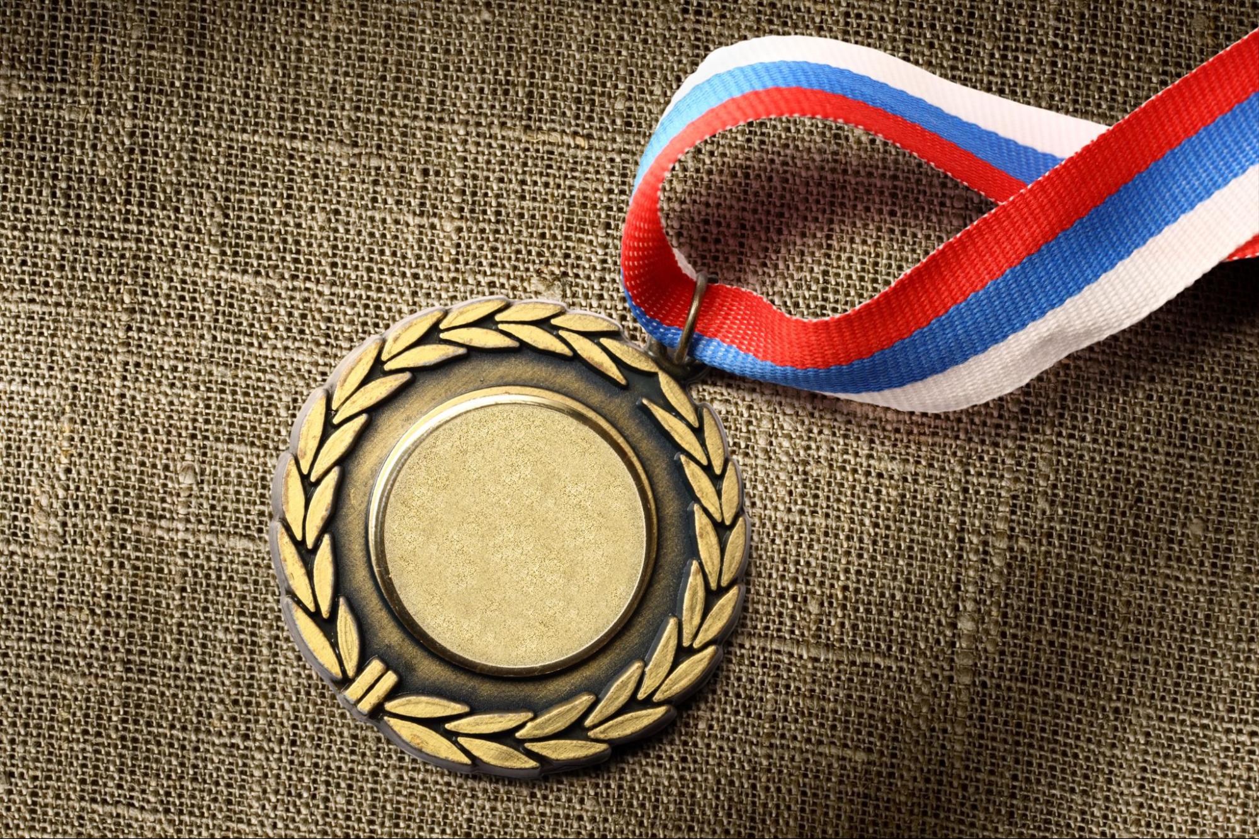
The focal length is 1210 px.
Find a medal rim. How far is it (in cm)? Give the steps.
Position in the image: (640, 670)
Opposite edges: (349, 356), (670, 719)
Apparent size = sqrt((670 - 349)**2 + (719 - 356)**2) = 485 px
True size ~ 5.1 cm
Distance = focal length * true size / apparent size = 1210 * 5.1 / 485 = 12.7 cm
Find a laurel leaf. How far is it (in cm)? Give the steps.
Position in the image: (427, 741)
Opposite edges: (385, 720), (471, 764)
Apparent size = sqrt((471 - 385)**2 + (764 - 720)**2) = 97 px
True size ~ 1.0 cm
Distance = focal length * true size / apparent size = 1210 * 1.0 / 97 = 12.5 cm
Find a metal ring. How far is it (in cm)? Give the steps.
Position in the image: (690, 321)
Opposite edges: (679, 366), (704, 273)
Apparent size = sqrt((704 - 679)**2 + (366 - 273)**2) = 96 px
True size ~ 1.0 cm
Distance = focal length * true size / apparent size = 1210 * 1.0 / 96 = 12.6 cm
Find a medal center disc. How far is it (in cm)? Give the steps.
Position in the image: (512, 531)
Opposite edges: (465, 395), (560, 667)
Apparent size = sqrt((560 - 465)**2 + (667 - 395)**2) = 288 px
True size ~ 3.0 cm
Distance = focal length * true size / apparent size = 1210 * 3.0 / 288 = 12.6 cm
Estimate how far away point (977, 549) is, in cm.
13.4
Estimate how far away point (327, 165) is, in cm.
13.2
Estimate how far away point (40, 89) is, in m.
0.13
